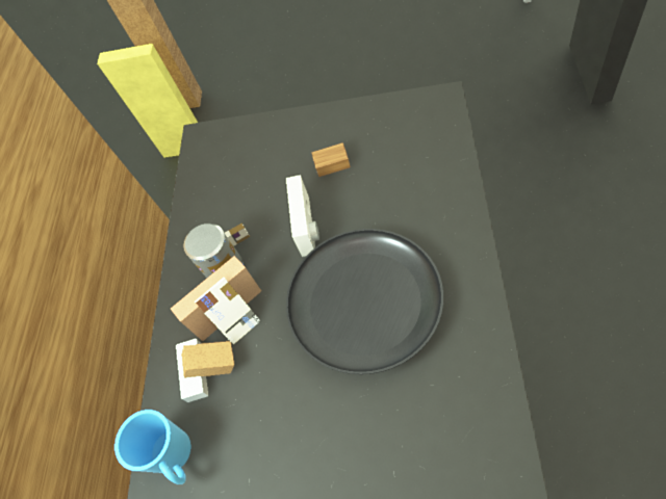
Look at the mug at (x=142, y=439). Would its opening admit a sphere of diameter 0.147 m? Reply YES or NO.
NO

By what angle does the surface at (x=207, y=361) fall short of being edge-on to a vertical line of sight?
59 deg

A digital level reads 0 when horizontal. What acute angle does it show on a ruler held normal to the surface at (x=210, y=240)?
90 deg

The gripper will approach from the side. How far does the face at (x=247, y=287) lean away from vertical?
0 deg

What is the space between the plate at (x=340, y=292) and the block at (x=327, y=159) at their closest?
0.164 m

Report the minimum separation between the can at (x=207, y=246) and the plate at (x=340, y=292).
0.110 m

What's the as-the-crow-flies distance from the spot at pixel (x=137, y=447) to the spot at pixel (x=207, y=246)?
0.337 m

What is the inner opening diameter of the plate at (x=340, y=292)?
0.261 m

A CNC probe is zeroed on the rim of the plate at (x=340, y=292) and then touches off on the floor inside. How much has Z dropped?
0.024 m

